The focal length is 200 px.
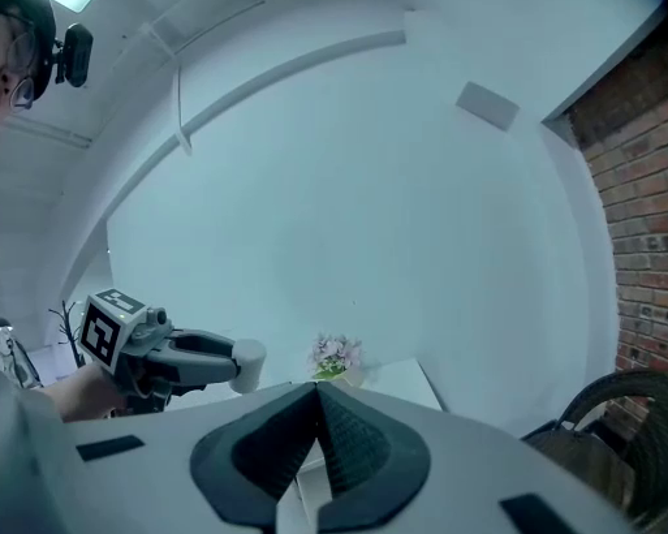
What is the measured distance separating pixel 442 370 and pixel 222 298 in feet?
3.127

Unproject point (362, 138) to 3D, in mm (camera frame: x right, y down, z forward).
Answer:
(116, -498, 701)

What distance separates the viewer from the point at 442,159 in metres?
0.658

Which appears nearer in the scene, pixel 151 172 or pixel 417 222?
pixel 417 222

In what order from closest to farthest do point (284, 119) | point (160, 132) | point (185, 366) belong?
point (185, 366)
point (284, 119)
point (160, 132)

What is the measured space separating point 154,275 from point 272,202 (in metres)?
0.827

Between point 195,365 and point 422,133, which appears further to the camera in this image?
point 422,133

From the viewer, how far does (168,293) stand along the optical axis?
83.3cm

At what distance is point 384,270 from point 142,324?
2.163ft

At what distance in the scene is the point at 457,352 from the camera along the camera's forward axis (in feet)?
2.083

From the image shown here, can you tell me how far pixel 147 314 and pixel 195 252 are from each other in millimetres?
761

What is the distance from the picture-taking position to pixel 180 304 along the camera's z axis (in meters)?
0.818

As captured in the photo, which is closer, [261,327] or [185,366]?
[185,366]

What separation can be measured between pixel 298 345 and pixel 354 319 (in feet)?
0.807

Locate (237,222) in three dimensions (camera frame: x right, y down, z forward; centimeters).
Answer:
(-40.3, -19.6, 76.8)

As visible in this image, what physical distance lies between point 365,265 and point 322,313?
23.6 centimetres

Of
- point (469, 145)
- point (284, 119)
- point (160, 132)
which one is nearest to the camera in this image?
point (469, 145)

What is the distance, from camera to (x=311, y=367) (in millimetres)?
558

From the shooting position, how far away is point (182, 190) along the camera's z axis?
2.709 feet

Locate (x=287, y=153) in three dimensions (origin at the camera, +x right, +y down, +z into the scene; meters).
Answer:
(-0.184, -0.472, 0.742)

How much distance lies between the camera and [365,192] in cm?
69.7

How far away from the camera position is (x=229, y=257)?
2.534 ft

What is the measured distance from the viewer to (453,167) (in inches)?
25.63
